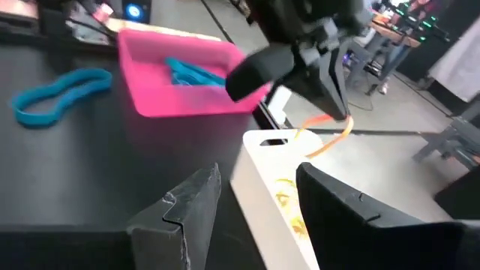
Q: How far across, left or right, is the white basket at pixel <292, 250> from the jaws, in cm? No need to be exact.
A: right 4
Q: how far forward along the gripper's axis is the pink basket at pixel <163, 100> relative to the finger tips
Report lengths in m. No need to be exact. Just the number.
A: 0.28
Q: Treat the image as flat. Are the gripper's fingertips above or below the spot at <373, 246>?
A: above
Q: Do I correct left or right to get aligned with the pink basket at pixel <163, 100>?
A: left
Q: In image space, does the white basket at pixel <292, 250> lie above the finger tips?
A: no
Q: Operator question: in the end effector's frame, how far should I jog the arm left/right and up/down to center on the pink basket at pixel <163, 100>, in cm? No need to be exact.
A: left 13, then down 3
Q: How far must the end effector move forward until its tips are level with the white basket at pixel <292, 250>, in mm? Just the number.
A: 88
